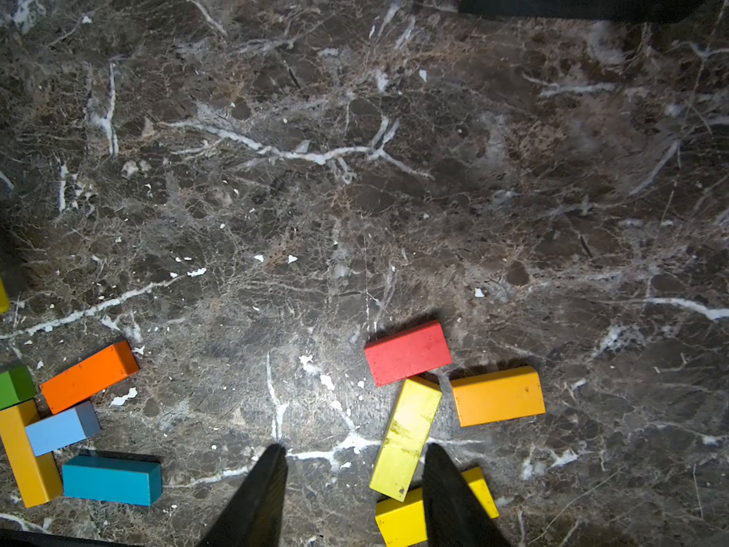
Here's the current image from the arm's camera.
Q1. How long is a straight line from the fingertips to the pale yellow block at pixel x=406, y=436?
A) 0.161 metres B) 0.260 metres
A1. A)

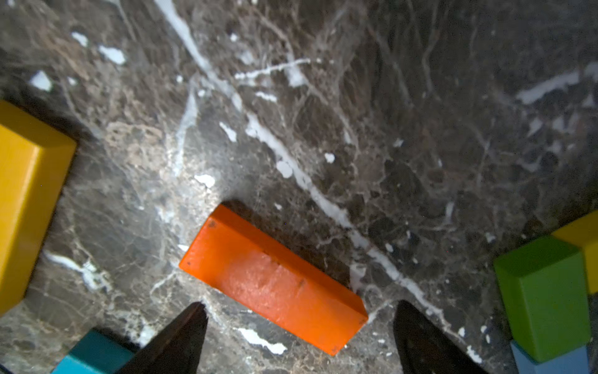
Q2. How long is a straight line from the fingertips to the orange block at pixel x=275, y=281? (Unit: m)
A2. 0.016 metres

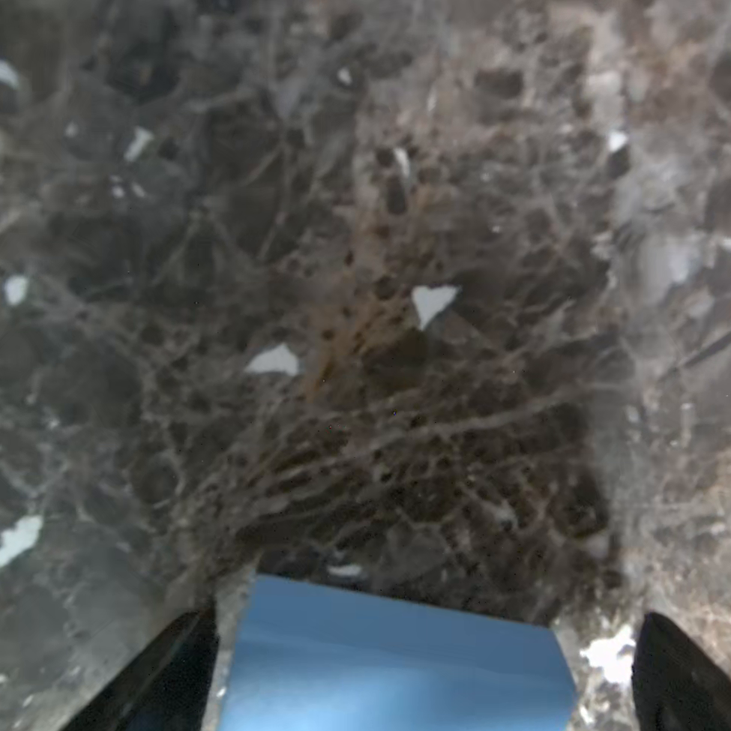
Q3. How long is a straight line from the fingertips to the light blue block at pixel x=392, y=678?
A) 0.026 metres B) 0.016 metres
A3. B)

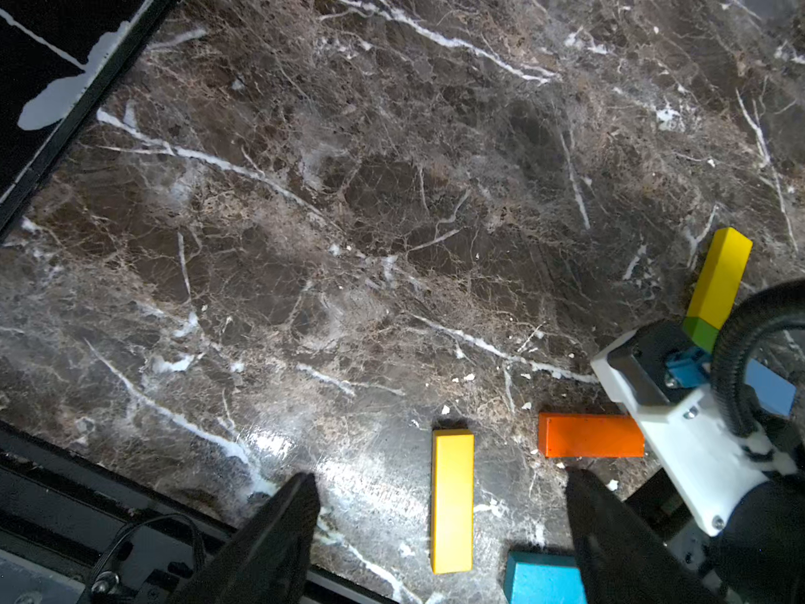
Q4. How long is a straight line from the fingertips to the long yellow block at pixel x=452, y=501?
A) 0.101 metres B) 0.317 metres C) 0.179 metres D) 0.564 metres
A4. C)

